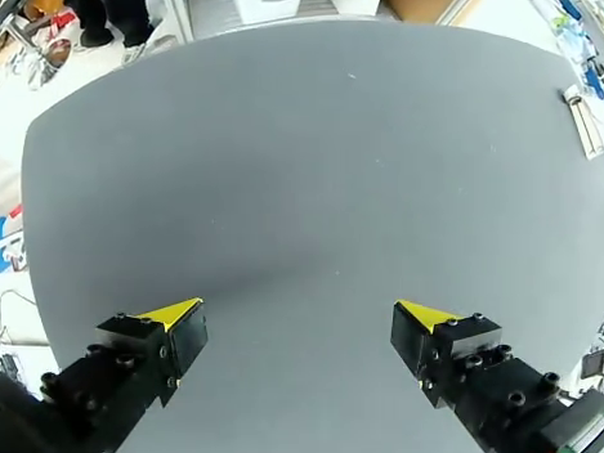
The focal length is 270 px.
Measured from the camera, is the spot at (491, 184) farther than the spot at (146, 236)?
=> yes
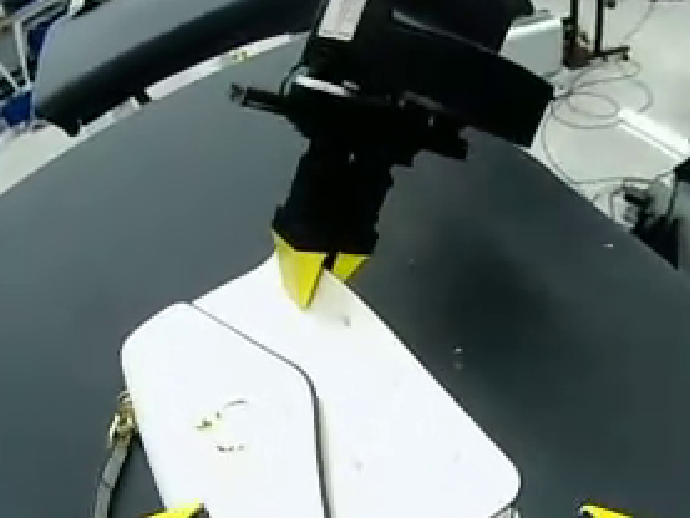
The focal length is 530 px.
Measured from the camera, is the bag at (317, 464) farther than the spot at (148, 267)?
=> no
